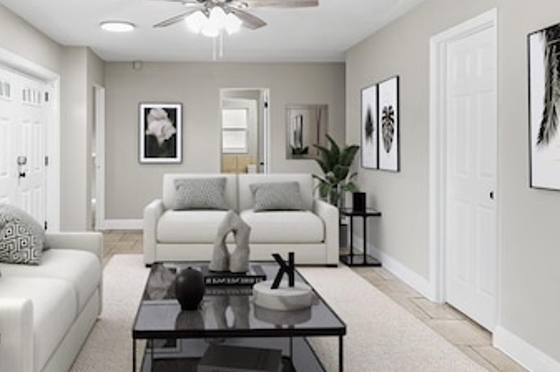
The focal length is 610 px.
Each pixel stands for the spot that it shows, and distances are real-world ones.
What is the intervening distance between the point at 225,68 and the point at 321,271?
3.65m

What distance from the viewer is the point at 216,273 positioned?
3.57 metres

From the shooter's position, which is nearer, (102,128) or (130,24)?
(130,24)

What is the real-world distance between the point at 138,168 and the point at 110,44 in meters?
2.10

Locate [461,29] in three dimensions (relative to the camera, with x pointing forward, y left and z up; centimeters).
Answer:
(421, -122, 107)

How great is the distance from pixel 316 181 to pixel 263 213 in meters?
2.04

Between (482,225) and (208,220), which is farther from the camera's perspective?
(208,220)

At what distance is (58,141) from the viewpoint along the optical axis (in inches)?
264

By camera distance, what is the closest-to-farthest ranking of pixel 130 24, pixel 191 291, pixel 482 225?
pixel 191 291
pixel 482 225
pixel 130 24

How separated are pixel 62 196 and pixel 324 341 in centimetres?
421

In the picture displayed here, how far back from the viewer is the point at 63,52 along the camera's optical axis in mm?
6768

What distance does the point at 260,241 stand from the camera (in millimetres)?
5904

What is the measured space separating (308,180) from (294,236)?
0.91 meters

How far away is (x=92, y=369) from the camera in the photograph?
3215mm

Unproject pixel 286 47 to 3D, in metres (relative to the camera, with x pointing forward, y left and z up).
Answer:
(7.14, -0.07, 1.64)

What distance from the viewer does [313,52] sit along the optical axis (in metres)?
7.54

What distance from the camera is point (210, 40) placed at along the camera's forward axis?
21.8 ft

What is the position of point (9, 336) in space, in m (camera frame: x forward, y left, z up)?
(2.18, 0.99, -0.55)

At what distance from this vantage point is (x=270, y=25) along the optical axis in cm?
582

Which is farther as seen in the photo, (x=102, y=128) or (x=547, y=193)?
(x=102, y=128)

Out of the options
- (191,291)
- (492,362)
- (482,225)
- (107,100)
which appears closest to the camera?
(191,291)

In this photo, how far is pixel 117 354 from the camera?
344 centimetres

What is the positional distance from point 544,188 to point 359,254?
3594 millimetres
